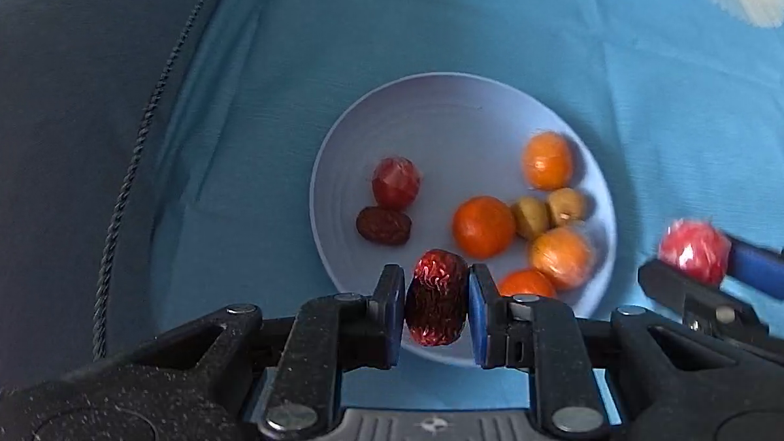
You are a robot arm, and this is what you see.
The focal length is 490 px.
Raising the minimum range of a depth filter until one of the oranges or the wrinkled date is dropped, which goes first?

the wrinkled date

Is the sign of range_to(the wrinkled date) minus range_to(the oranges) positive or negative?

negative

